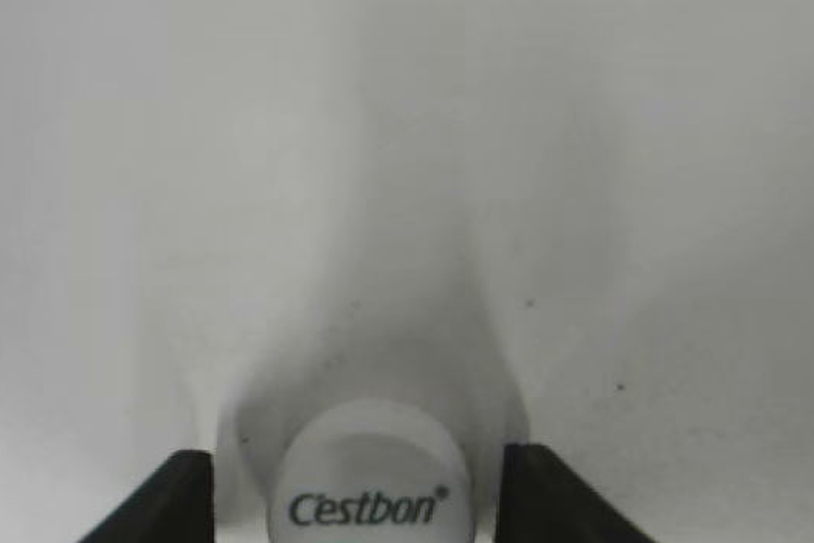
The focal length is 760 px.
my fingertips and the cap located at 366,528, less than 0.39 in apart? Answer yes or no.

no

